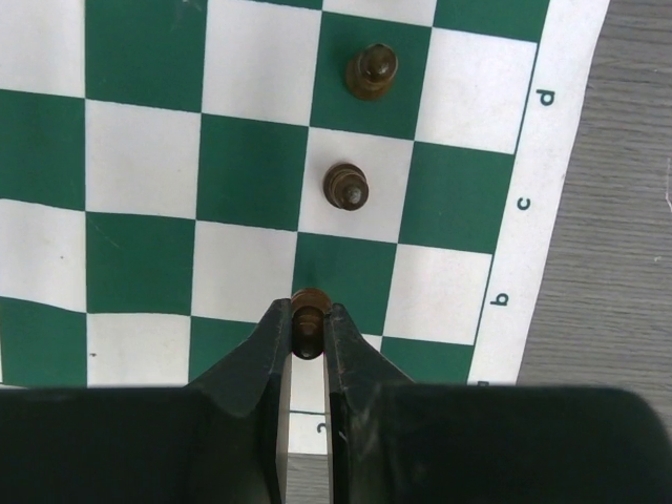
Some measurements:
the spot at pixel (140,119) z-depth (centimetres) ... 15.1
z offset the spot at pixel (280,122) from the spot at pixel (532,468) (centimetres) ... 12.5
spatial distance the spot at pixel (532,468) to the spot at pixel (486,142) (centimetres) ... 14.8
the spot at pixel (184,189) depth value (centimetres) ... 15.8
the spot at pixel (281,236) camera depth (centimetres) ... 16.5
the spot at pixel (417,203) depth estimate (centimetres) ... 16.6
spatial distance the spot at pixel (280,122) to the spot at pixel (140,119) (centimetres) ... 4.8
